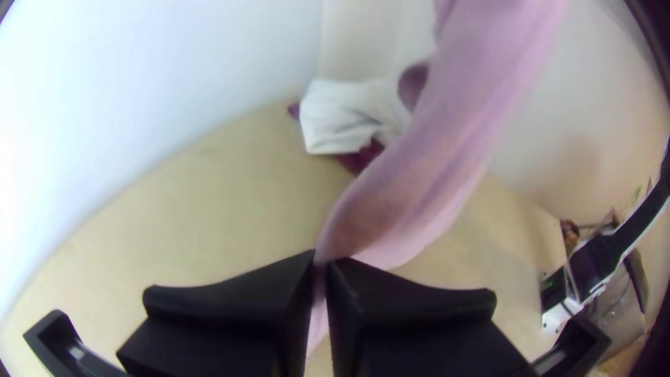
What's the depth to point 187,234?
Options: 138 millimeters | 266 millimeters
266 millimeters
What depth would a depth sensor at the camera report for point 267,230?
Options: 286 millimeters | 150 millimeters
286 millimeters
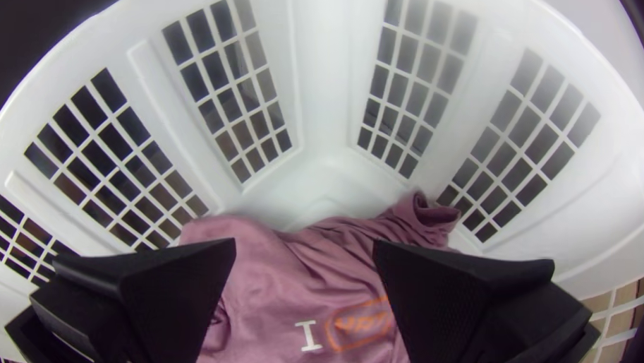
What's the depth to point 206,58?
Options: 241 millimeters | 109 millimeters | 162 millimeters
162 millimeters
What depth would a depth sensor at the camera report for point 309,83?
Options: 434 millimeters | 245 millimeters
245 millimeters
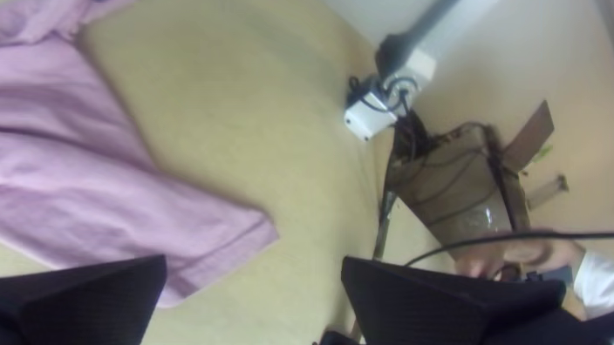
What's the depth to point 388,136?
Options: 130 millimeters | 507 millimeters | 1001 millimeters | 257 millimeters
507 millimeters
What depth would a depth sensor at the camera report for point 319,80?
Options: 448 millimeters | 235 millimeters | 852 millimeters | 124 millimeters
448 millimeters
